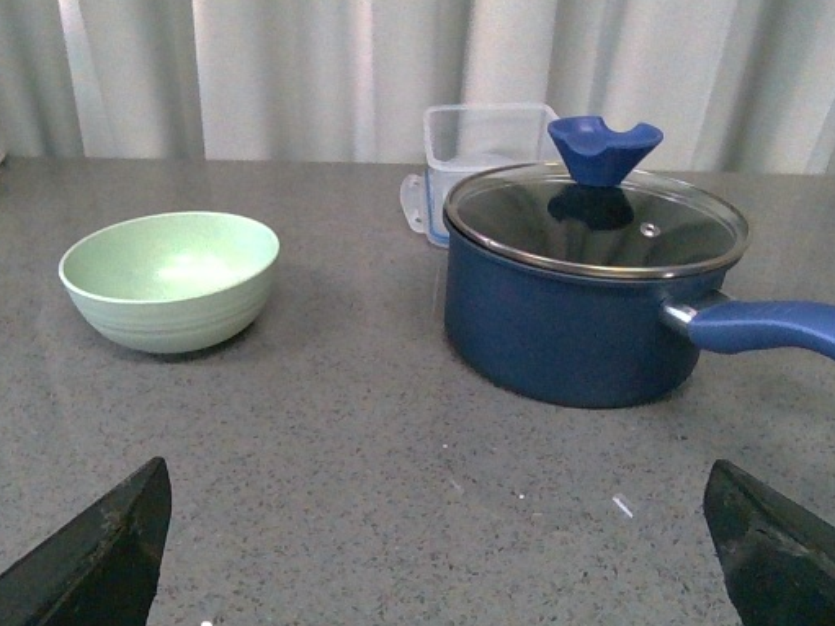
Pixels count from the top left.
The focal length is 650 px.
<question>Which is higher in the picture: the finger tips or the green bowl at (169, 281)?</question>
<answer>the green bowl at (169, 281)</answer>
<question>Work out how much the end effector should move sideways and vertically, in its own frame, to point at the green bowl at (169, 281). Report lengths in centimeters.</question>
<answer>left by 15.3, down by 13.2</answer>
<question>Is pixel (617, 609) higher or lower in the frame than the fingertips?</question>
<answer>lower</answer>
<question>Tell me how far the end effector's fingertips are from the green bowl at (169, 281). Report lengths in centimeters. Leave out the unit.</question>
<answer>39.6</answer>
